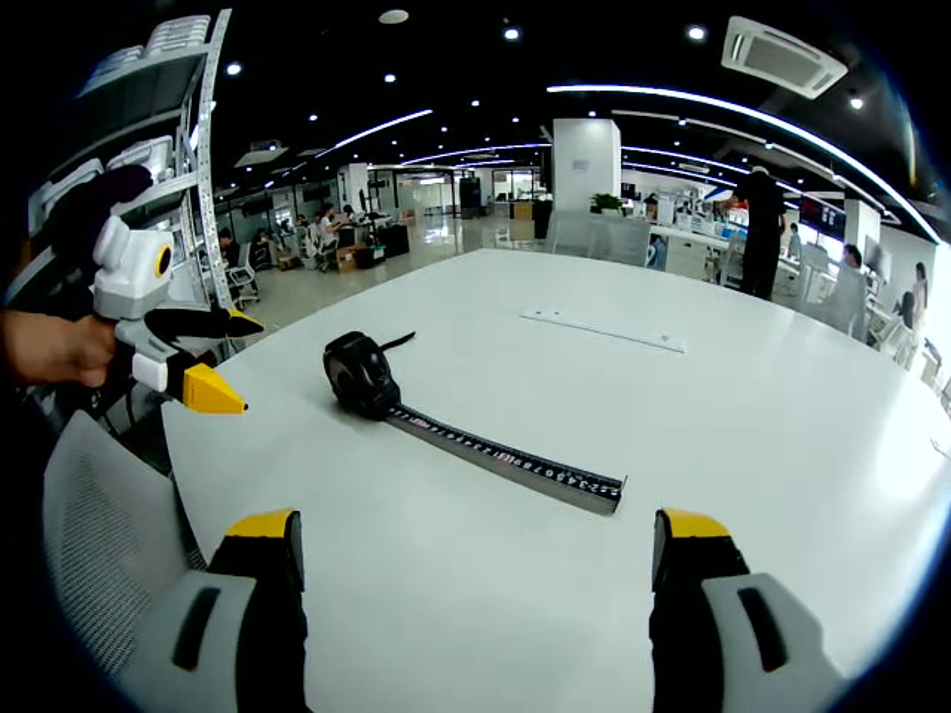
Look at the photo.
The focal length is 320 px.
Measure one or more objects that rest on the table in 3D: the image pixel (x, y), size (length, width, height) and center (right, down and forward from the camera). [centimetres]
1. black tape measure: [358, 372]; [30.5, 5.8, 8.0]; [-1.6, 4.6, 27.2] cm

